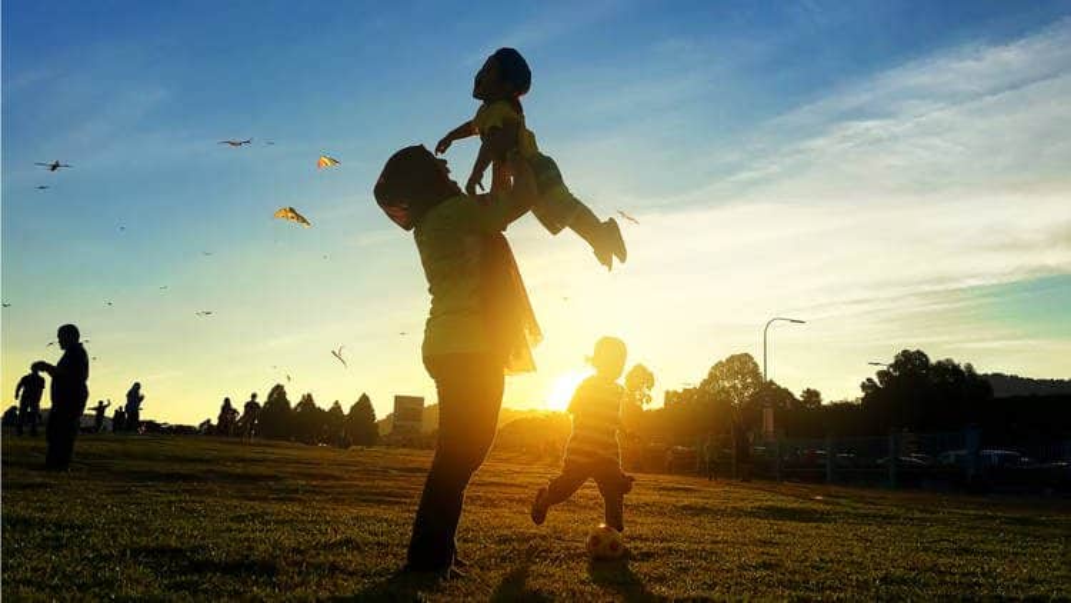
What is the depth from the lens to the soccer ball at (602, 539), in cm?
620.3
